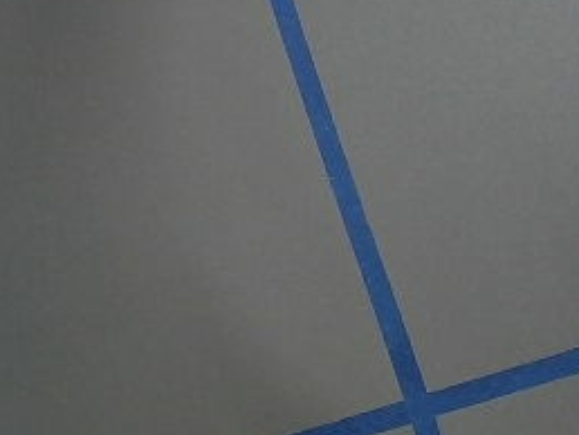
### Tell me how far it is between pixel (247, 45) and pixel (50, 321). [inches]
Around 6.1in, point to point.

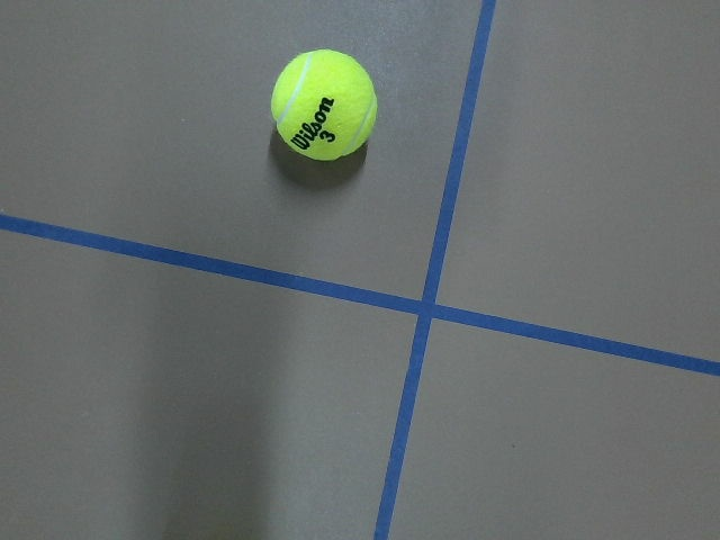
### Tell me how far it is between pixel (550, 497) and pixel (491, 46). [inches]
Around 13.0in, point to point.

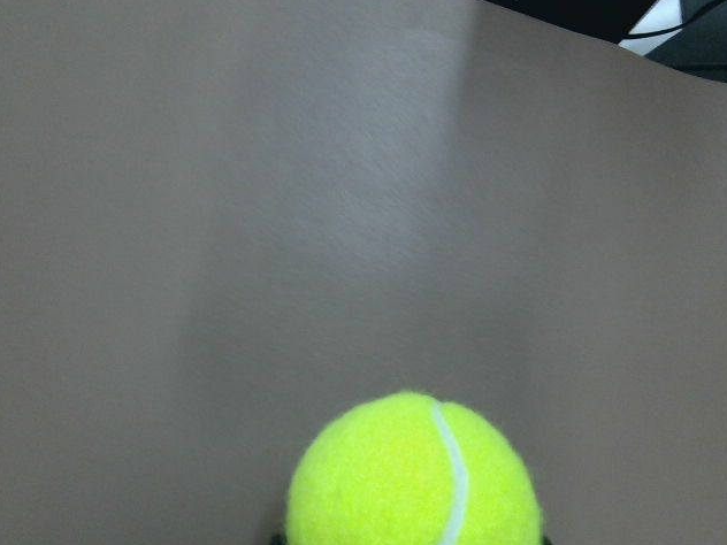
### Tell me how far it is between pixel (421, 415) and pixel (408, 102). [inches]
Around 7.0in, point to point.

